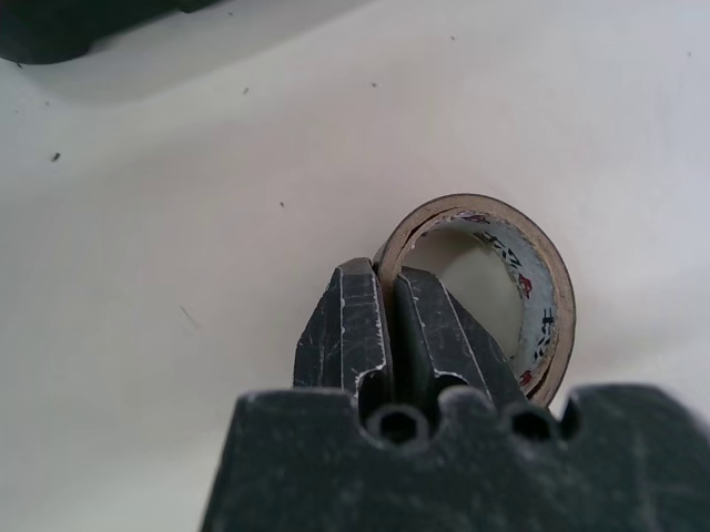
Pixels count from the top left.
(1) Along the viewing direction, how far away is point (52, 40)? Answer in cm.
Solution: ~11.2 centimeters
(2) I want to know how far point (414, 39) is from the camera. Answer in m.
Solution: ~0.124 meters
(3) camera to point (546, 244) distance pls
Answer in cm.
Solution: ~10.3 centimeters
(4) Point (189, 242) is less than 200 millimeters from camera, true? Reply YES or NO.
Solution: YES
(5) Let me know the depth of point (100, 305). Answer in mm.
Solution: ~111 millimeters
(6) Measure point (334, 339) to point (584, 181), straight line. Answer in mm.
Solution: ~87 millimeters
